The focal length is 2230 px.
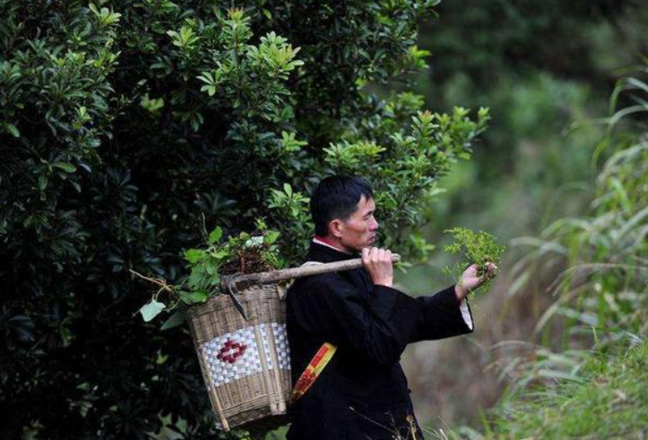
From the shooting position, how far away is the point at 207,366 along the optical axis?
9.24 m

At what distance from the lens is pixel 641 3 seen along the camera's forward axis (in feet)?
78.7

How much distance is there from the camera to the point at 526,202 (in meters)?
26.6

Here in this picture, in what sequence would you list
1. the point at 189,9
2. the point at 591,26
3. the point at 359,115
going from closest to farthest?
1. the point at 189,9
2. the point at 359,115
3. the point at 591,26

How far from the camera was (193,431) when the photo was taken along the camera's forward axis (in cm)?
1244

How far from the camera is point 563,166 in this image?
91.6ft

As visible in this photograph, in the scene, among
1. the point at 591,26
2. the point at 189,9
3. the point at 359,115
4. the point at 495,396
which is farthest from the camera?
the point at 591,26

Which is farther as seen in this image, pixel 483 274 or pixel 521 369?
pixel 521 369

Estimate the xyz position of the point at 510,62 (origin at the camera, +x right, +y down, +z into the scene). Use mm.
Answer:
(2339, -1965, 27891)

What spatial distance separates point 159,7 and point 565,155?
18.3m

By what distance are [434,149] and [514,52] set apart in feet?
51.7

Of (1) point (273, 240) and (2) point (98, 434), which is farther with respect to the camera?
(2) point (98, 434)

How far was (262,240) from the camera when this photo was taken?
30.9 ft

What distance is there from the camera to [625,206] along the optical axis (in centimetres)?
1159

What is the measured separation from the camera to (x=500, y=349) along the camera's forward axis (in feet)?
59.5

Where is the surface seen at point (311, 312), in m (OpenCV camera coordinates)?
(-0.05, 0.37, 8.96)

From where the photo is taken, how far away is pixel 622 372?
29.0 feet

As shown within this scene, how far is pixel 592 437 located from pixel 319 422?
1.34 m

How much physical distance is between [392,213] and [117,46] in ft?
5.72

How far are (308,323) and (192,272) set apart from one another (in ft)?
2.18

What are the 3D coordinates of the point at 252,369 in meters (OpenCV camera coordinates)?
(-0.29, 0.61, 9.04)

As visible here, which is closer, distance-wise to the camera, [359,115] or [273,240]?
[273,240]

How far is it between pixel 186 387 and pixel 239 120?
1828 millimetres
